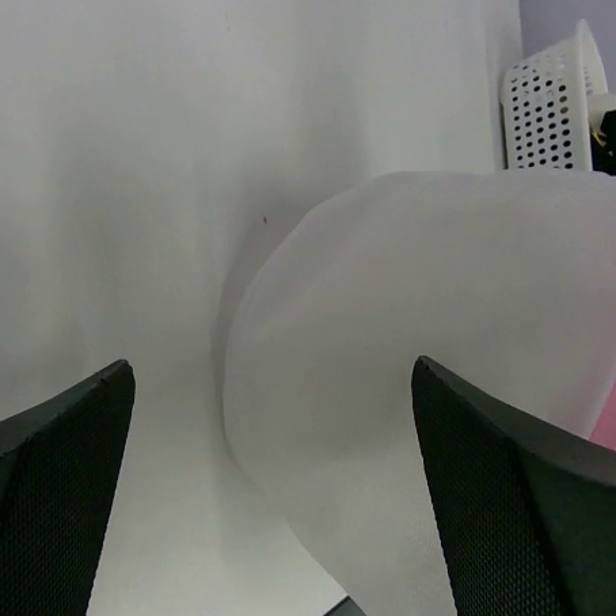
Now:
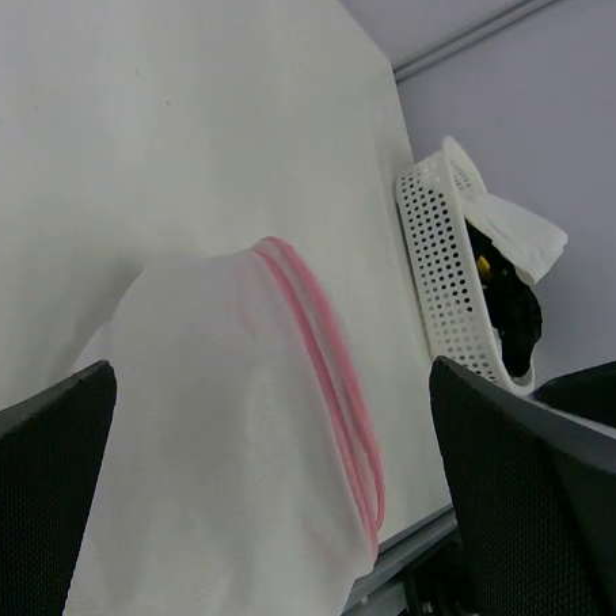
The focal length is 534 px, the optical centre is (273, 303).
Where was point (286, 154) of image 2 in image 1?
[389, 26]
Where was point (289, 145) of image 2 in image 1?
[392, 15]
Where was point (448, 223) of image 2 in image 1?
[566, 128]
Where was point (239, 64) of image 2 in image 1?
out of view
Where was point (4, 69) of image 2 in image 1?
out of view
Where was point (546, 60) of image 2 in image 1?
out of view
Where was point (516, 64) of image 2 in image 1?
out of view
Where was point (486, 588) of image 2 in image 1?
on the gripper
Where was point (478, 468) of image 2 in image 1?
on the gripper
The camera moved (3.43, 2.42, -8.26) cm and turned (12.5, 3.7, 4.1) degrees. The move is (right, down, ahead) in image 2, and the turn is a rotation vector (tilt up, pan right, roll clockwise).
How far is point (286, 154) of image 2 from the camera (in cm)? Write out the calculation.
In image 1: (389, 26)
Lens distortion: small
Without the rotation = (389, 26) rotated by (-12.5, -3.7, -4.1) degrees = (331, 157)
Parallax in x = 331 − 286 = 45 px
Pixels from centre = 331 − 273 = 58 px
Depth = (focal length × move right − pixels from centre × move ahead) ÷ parallax = (534 × 3.43 − 58 × (-8.26)) ÷ 45 = (1831.62 − (-479.08)) ÷ 45 = 2310.7 ÷ 45 = 51.3 cm
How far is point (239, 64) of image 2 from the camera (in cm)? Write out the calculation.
In image 1: out of view, so can't triangulate
Estimated depth ≈ 48.0 cm
